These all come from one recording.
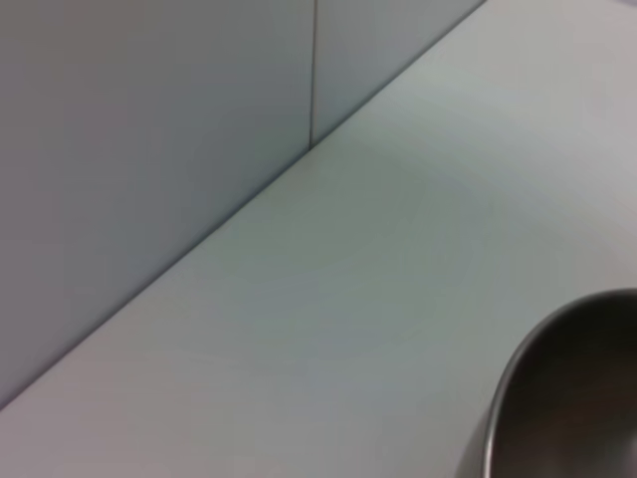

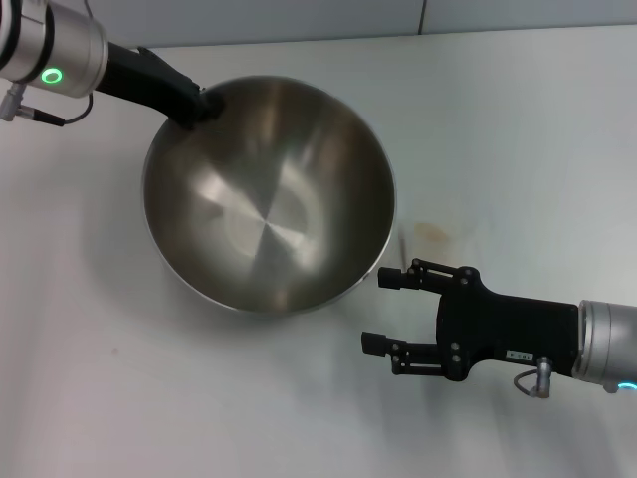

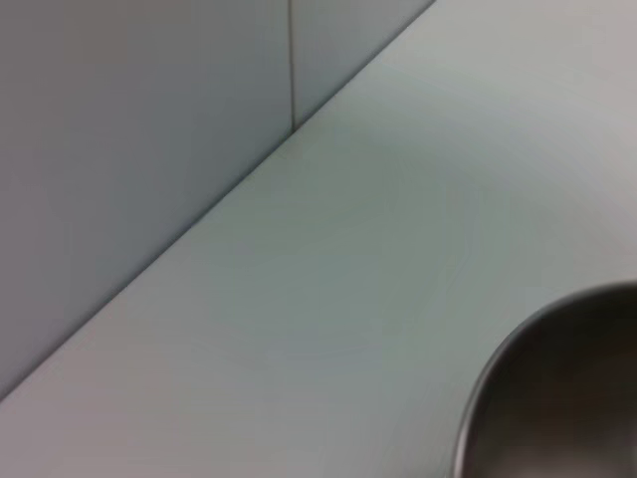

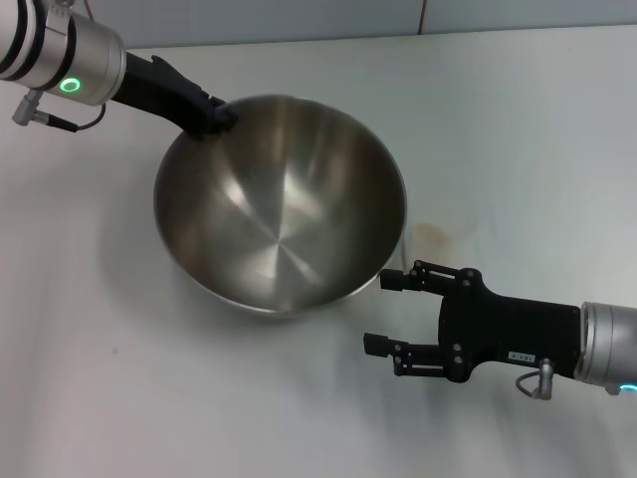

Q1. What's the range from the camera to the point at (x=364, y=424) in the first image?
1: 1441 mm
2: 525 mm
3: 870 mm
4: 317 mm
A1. 4

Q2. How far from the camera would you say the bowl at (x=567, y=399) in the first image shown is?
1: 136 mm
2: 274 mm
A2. 2

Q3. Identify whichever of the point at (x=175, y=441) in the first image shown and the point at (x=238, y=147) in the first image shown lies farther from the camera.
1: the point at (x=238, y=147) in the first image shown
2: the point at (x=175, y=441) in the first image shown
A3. 1

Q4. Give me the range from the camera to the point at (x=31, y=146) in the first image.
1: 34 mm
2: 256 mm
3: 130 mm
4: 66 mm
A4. 2

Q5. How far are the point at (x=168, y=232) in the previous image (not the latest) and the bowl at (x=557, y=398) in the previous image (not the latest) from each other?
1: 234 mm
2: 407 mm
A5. 1

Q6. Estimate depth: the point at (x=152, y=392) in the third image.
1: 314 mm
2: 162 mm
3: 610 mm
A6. 1

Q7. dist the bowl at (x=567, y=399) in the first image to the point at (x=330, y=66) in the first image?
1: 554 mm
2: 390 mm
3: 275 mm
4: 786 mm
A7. 3

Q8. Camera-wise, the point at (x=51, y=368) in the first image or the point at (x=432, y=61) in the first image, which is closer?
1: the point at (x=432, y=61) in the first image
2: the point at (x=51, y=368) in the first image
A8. 2

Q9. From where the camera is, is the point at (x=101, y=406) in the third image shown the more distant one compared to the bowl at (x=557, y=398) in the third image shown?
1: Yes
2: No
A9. 1

